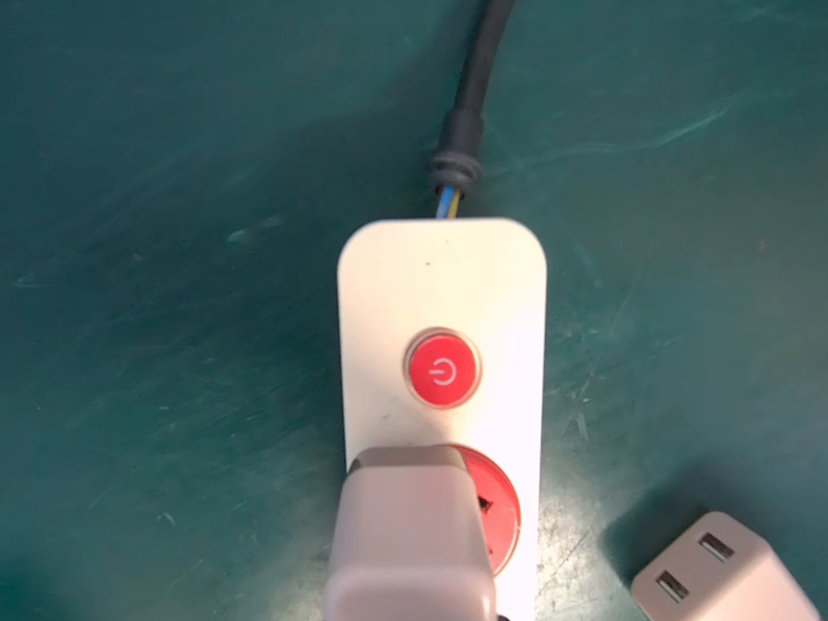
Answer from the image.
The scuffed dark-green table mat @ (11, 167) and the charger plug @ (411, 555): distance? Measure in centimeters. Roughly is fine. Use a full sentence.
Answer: The estimated distance from the charger plug @ (411, 555) to the scuffed dark-green table mat @ (11, 167) is 13 centimetres.
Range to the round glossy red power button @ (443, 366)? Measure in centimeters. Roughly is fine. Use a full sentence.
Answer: In this image, the depth of the round glossy red power button @ (443, 366) is roughly 11 centimetres.
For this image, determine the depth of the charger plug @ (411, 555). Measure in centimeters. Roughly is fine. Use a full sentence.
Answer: The camera sees the charger plug @ (411, 555) at a depth of 7 centimetres.
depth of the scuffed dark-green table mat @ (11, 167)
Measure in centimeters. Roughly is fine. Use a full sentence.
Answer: The distance between the camera and the scuffed dark-green table mat @ (11, 167) comes out to 12 centimetres.
